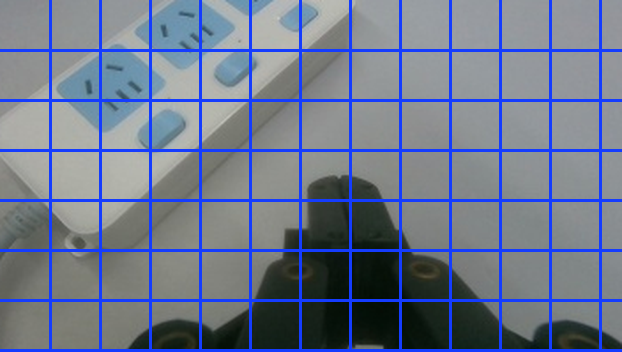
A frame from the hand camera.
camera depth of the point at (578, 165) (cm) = 19.3
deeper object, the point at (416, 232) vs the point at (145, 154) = point at (416, 232)
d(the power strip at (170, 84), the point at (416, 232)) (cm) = 12.7
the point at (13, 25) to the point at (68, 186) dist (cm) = 13.1
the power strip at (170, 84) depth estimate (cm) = 16.4
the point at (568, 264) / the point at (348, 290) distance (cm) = 14.2
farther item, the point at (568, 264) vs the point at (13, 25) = point at (13, 25)
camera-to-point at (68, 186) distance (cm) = 14.4
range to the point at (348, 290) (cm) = 8.2
